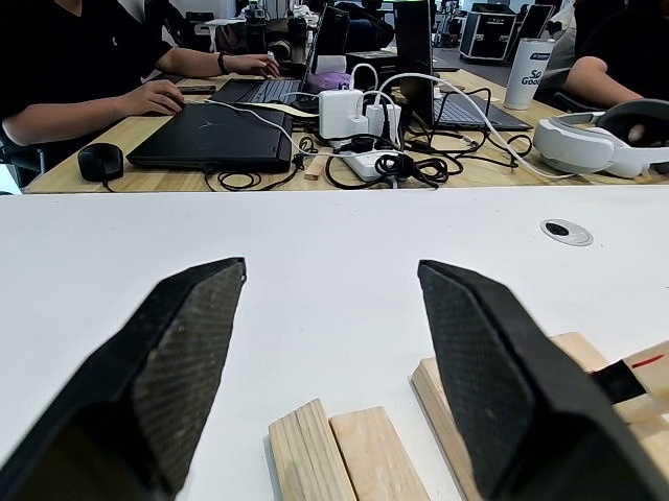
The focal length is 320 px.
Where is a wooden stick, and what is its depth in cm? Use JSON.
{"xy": [379, 467], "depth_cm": 17.6}
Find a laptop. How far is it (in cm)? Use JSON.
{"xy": [425, 109], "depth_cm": 72.7}
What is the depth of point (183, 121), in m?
0.687
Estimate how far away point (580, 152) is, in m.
0.519
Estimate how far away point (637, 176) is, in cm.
55.5
